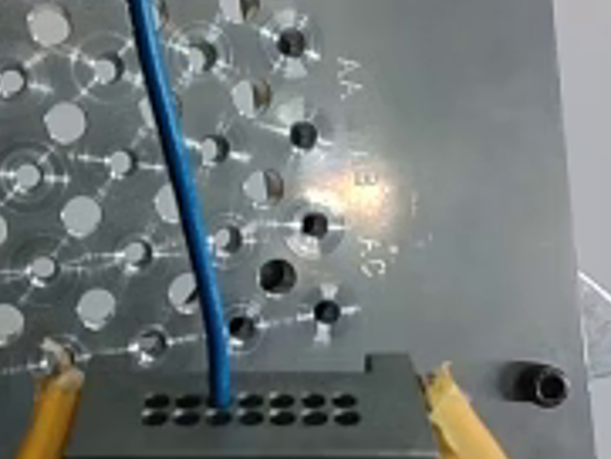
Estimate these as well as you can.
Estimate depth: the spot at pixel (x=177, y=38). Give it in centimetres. 21.6 centimetres
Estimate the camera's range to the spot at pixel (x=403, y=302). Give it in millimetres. 234 millimetres
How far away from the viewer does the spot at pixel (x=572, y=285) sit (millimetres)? 245 millimetres
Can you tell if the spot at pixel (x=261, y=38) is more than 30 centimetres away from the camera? no
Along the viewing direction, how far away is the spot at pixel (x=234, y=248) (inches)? 8.8 inches
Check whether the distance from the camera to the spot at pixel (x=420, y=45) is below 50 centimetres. yes
